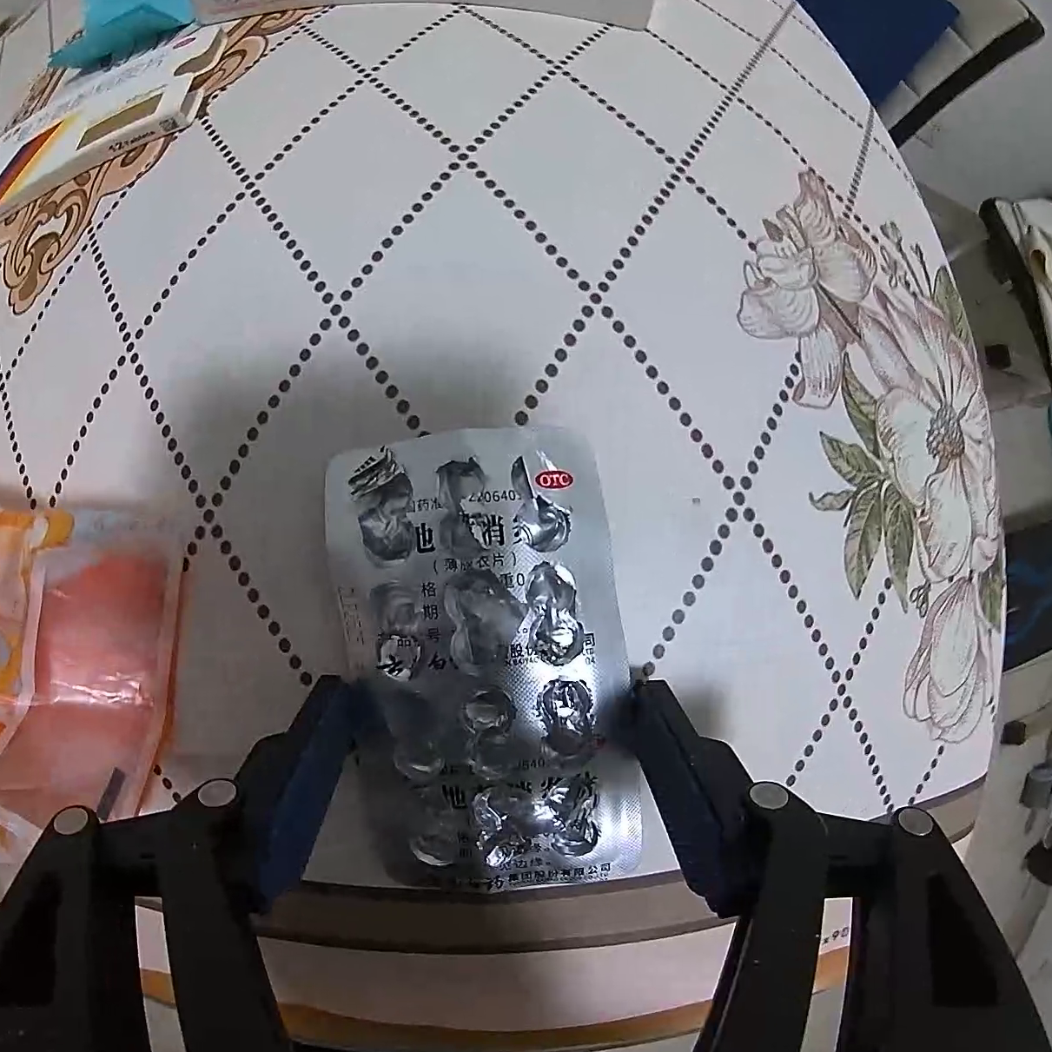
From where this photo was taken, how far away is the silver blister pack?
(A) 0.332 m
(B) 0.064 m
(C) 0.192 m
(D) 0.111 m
(D) 0.111 m
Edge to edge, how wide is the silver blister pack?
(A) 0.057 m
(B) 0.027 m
(A) 0.057 m
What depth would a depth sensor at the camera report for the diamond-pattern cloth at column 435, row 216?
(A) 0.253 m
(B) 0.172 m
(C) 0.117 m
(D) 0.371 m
(C) 0.117 m
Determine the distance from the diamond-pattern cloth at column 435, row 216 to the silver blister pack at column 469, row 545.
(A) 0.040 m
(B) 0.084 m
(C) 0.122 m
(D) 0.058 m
(B) 0.084 m
